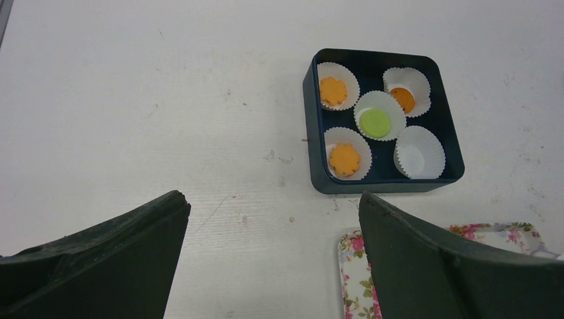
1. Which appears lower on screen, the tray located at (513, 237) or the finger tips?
The tray located at (513, 237)
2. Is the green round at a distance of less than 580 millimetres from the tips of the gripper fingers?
Yes
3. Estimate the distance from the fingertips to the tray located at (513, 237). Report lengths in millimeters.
423
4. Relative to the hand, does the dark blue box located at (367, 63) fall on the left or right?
right
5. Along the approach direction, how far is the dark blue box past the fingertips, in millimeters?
293
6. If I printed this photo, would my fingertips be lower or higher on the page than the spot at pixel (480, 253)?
Higher
